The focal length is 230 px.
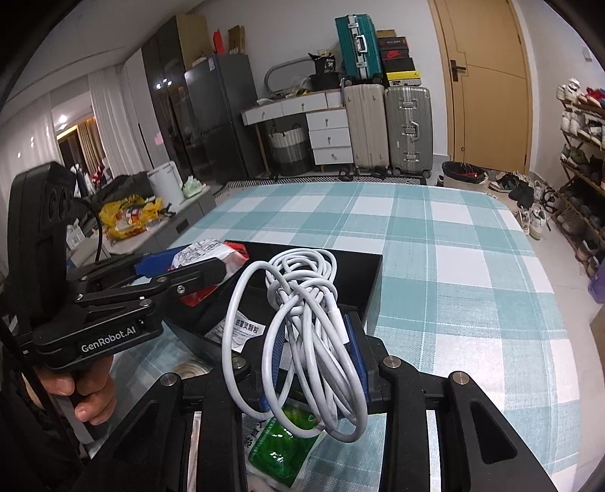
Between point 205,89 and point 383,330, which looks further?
point 205,89

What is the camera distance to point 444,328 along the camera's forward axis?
20.1 cm

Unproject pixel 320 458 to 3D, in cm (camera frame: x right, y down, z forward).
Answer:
(0.5, 15.0, 13.1)

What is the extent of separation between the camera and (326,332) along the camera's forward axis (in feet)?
0.29

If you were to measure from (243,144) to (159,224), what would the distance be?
1.54 meters

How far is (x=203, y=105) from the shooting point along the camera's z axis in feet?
5.83

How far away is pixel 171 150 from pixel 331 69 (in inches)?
91.06

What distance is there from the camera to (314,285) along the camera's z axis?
112 millimetres

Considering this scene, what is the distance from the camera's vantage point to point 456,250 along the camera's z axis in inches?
11.28

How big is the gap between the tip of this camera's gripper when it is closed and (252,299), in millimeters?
146

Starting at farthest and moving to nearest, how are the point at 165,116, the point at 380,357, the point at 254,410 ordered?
the point at 165,116 → the point at 380,357 → the point at 254,410

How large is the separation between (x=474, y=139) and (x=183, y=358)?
2.52 metres

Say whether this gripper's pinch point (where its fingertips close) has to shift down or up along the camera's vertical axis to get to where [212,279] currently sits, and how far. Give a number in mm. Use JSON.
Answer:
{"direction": "up", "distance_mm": 25}

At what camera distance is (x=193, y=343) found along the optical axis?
181 mm

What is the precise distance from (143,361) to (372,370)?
294mm

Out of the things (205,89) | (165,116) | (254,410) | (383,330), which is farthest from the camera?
(165,116)

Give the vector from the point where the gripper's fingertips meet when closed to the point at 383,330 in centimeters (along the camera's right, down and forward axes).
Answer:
(6.8, 3.1, 8.8)

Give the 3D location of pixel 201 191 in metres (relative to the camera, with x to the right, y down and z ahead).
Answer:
(-0.576, -0.361, 1.056)

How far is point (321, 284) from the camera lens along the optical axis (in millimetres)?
113

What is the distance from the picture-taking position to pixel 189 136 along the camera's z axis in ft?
7.21

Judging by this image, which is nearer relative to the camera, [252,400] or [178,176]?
[252,400]

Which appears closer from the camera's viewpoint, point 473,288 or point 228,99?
point 473,288

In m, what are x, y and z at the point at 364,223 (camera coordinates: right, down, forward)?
(0.084, -0.064, 0.377)

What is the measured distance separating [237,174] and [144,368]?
2374mm

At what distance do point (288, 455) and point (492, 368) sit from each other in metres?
0.19

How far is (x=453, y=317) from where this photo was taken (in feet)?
0.68

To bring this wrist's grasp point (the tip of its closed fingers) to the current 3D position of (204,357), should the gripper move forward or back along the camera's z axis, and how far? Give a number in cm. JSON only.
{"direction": "forward", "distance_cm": 7.1}
